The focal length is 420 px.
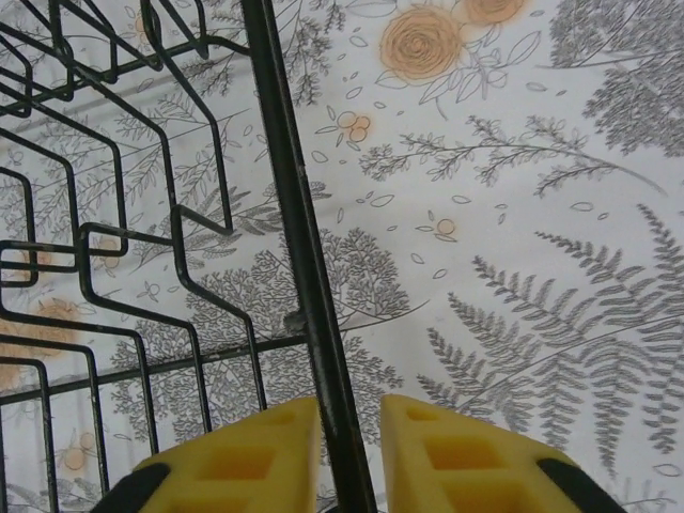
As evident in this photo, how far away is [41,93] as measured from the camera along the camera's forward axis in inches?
9.51

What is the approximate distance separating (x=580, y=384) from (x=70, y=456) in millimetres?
245

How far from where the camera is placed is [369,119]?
205 mm

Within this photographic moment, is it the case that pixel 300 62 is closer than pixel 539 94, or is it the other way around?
pixel 539 94

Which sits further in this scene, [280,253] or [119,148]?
[119,148]

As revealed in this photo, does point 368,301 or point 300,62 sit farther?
point 300,62

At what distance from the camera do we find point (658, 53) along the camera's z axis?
18.4 centimetres

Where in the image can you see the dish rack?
(286,203)

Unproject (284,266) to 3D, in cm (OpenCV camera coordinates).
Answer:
(-2.9, 0.5, 20.2)

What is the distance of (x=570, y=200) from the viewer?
18.3 centimetres

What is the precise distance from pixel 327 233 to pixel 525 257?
0.296ft

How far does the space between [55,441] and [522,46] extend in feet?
1.00

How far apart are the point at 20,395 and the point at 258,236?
0.15 m

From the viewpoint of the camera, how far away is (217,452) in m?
0.07

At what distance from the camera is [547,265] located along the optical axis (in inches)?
7.12

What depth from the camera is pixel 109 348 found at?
0.21 metres

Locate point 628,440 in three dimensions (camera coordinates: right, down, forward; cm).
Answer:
(11.4, 7.4, 16.6)

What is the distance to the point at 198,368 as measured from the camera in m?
0.20
